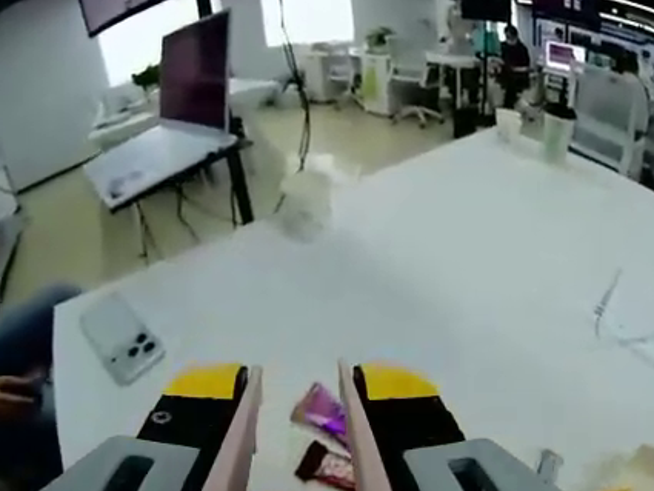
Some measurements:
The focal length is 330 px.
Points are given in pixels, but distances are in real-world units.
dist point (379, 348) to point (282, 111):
171.0 inches
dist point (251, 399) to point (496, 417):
10.3 inches
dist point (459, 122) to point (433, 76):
23.3 inches
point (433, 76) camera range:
118.9 inches
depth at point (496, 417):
9.4 inches
